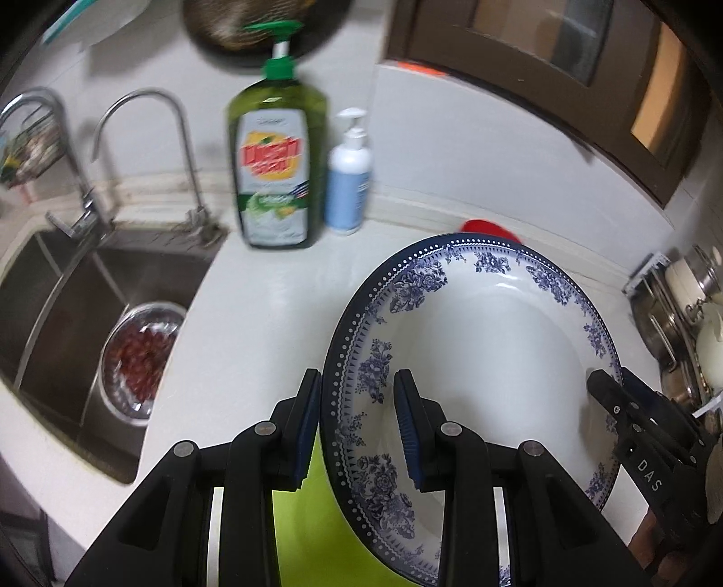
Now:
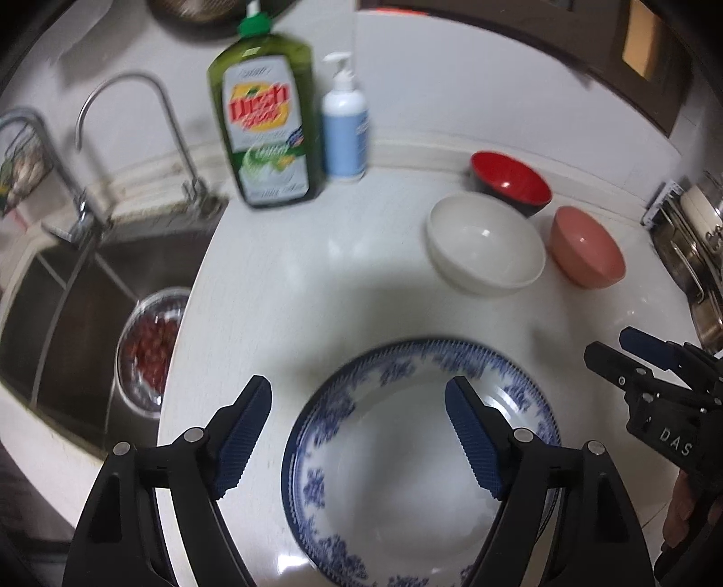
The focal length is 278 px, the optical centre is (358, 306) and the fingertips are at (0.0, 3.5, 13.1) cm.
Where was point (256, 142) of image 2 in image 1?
[263, 188]
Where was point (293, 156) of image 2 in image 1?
[295, 207]
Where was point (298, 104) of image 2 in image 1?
[307, 160]
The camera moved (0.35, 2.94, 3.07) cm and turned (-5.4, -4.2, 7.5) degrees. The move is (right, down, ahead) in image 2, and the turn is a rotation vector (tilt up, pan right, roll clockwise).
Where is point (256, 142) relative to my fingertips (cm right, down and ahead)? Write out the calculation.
Match in image 1: (263, 188)
Lens distortion: too large to triangulate
Depth ≈ 23.8 cm
Right of the camera ≈ -10.6 cm
Down from the camera ≈ -17.1 cm
From the fingertips = (right, down, depth) − fingertips = (-10.6, -17.1, 23.8) − (0.0, 3.5, 13.1) = (-10.6, -20.6, 10.7) cm
Between the fingers? no
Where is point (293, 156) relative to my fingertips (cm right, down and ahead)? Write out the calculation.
Match in image 1: (295, 207)
Lens distortion: too large to triangulate
Depth ≈ 26.6 cm
Right of the camera ≈ -7.1 cm
Down from the camera ≈ -16.4 cm
From the fingertips = (right, down, depth) − fingertips = (-7.1, -16.4, 26.6) − (0.0, 3.5, 13.1) = (-7.1, -19.9, 13.5) cm
Between the fingers? no
